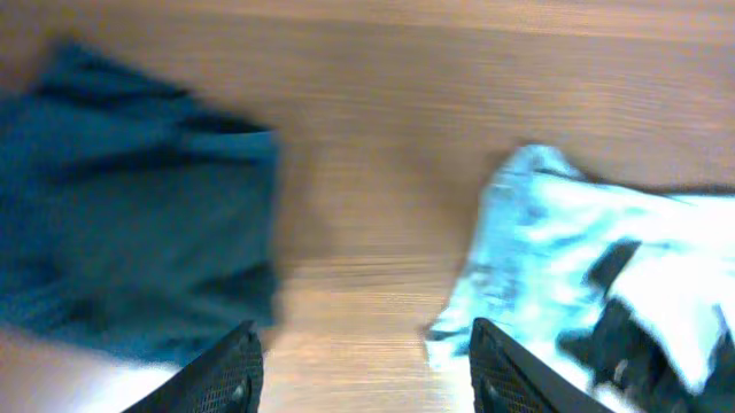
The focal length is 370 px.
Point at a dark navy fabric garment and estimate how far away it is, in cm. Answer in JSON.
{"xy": [139, 171], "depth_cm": 30.3}
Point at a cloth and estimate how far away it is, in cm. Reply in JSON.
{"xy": [555, 218], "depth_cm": 39.7}
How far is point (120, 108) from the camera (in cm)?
33.4
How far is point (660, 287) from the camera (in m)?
0.408
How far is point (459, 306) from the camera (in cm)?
39.0
